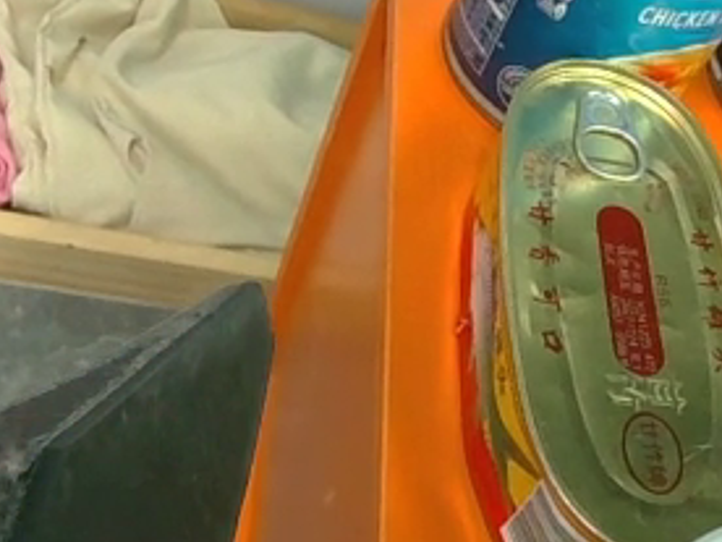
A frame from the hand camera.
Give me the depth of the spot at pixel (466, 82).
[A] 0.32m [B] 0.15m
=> [A]
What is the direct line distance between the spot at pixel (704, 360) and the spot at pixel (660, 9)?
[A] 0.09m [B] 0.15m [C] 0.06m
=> [A]
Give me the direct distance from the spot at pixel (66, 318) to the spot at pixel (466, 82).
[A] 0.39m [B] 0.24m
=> [A]
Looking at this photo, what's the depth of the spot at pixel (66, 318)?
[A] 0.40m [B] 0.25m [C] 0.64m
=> [C]
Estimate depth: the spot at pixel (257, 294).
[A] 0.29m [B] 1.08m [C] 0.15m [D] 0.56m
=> [C]
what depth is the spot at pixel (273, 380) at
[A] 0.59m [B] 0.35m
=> [A]
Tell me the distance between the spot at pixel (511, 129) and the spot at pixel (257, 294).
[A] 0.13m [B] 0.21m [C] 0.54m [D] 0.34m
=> [A]
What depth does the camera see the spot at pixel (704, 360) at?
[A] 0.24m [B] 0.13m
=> [A]
